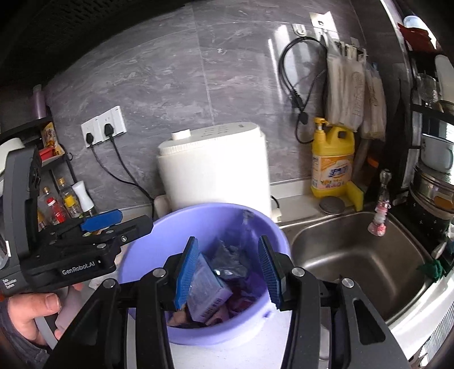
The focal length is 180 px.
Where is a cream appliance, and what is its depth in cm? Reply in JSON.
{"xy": [220, 163], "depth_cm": 25.8}
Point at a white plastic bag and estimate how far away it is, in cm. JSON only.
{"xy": [346, 71], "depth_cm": 29.9}
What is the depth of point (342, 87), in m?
0.328
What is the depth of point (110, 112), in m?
0.391
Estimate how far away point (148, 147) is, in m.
0.463
